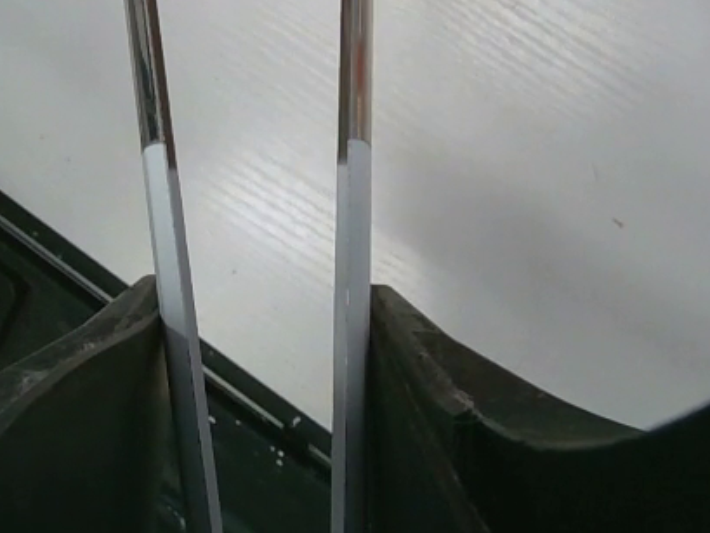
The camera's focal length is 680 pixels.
Q1. Determine whether the surface at (259, 111) is positioned farther from the camera than the surface at (146, 426).
A) No B) Yes
A1. B)

Q2. How far off is the surface at (249, 143) from whoever took this picture?
A) 137.9 centimetres B) 29.5 centimetres C) 13.6 centimetres D) 63.7 centimetres
A2. B)

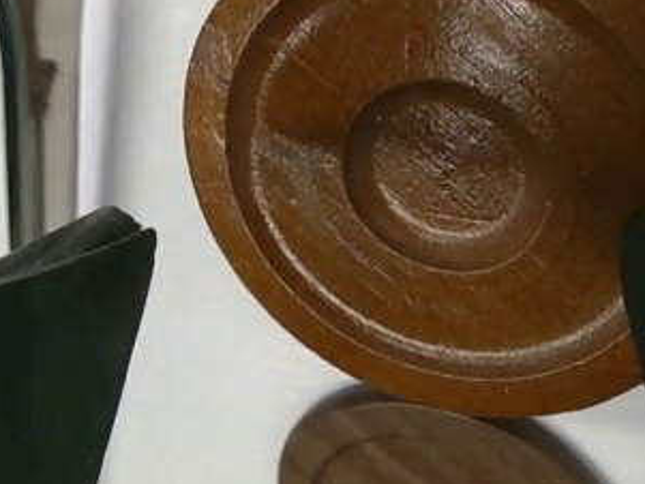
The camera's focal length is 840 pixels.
Q3. Determine whether the surface at (611, 176) is positioned farther from the camera than the surface at (142, 442).
A) No B) Yes
A3. A)

Q4. How far off is the surface at (219, 294) from whoever took this picture?
A) 13.7 centimetres B) 21.2 centimetres
A4. B)

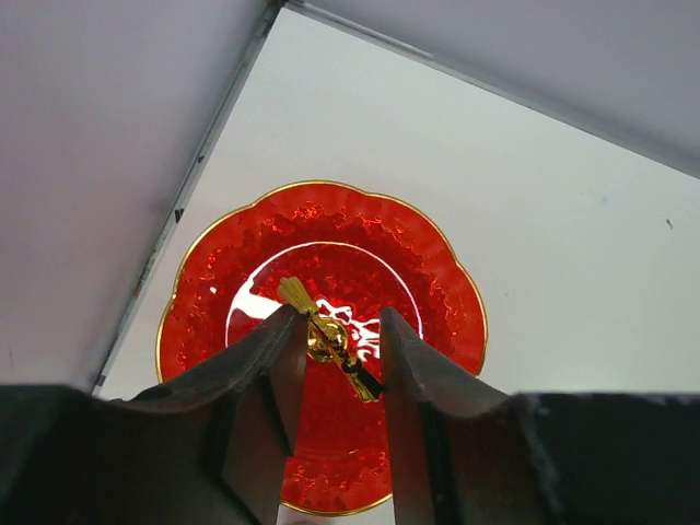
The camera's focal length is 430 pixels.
Q5. Determine whether the surface at (119, 48) is positioned farther from the camera than the surface at (488, 254).
A) No B) Yes
A5. A)

Q6. How far off is the surface at (219, 91) from whoever took this picture?
A) 27.1 centimetres B) 8.3 centimetres C) 15.0 centimetres D) 48.8 centimetres
A6. D)

